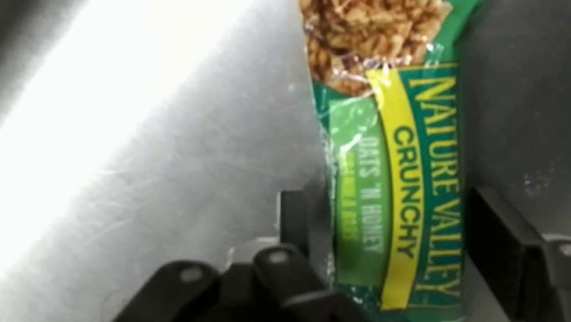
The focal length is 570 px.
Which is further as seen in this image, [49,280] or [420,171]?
[49,280]

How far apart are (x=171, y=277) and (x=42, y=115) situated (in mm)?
100

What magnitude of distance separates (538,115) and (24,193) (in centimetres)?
16.7

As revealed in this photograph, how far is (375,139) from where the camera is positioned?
0.152 meters

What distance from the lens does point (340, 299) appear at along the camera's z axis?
9.8 centimetres

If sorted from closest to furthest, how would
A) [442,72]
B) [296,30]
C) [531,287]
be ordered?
[531,287], [442,72], [296,30]

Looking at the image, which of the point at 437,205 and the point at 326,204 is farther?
the point at 326,204

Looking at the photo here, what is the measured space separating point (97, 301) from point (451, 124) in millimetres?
134

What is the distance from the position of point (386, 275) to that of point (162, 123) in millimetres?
84

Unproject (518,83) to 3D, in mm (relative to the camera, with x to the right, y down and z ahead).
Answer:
(67, -22, 164)

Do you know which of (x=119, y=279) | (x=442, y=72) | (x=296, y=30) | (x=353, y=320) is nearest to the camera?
(x=353, y=320)

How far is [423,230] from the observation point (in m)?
0.154

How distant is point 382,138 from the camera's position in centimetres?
15.2

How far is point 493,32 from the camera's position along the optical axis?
0.533 feet

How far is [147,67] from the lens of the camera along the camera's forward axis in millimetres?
180

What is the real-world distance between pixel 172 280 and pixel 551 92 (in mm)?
119

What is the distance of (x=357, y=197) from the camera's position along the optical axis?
155 millimetres

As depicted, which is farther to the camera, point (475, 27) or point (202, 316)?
point (475, 27)

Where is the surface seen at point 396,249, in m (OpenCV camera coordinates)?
(0.030, 0.024, 0.155)

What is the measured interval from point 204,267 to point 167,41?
0.086 metres

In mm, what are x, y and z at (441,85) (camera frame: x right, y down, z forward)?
(41, -20, 149)

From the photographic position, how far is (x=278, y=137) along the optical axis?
17.9 cm

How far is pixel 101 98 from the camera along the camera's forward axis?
18.4 cm
